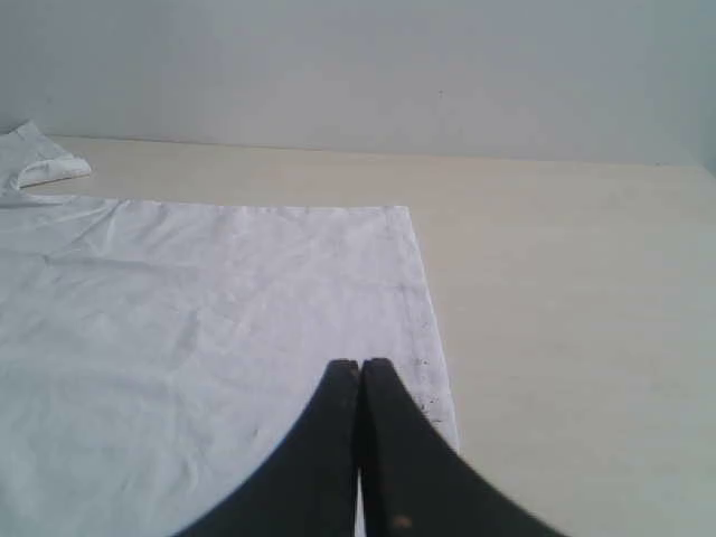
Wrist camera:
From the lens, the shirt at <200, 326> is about 0.40 m away.
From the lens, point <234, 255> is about 0.48 m away.
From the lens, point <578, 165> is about 0.68 m away.
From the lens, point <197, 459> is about 0.31 m away.
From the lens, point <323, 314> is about 0.42 m away.
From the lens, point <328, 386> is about 0.10 m away.
